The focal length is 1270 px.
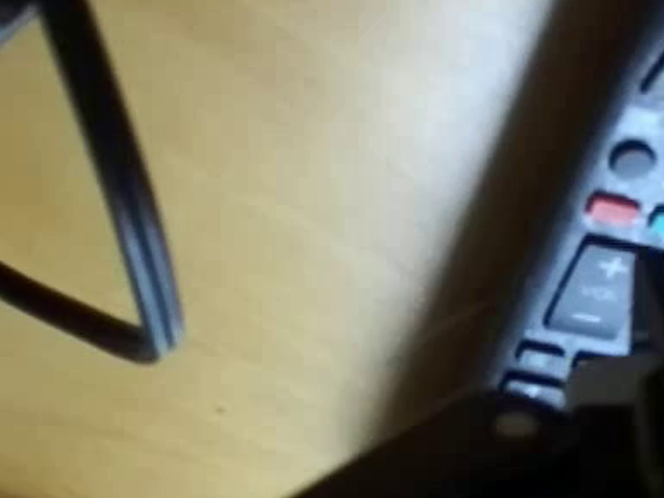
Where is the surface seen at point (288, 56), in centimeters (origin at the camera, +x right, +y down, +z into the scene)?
(-0.7, -3.2, 20.6)

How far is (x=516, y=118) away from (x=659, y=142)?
32mm

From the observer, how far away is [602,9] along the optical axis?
0.20 metres

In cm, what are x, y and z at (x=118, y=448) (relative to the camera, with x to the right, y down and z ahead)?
(-4.6, 4.3, 28.3)

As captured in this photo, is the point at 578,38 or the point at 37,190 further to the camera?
the point at 37,190

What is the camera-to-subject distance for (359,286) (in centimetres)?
24.4

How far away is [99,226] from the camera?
23.5 cm

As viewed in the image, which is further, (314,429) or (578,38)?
(314,429)

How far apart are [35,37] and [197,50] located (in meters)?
0.03

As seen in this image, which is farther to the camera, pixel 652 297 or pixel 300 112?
pixel 300 112

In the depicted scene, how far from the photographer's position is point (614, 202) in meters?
0.20

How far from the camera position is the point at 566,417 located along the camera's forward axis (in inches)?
4.83

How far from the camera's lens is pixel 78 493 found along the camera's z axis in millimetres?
295

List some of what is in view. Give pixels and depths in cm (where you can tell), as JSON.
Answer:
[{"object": "looped cord", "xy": [100, 109]}, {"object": "volume rocker", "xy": [594, 288], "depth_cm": 21.0}]

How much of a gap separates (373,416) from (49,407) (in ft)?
0.22

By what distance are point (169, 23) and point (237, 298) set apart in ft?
0.21

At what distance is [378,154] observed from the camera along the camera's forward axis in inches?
8.66

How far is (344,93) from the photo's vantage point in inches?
8.31
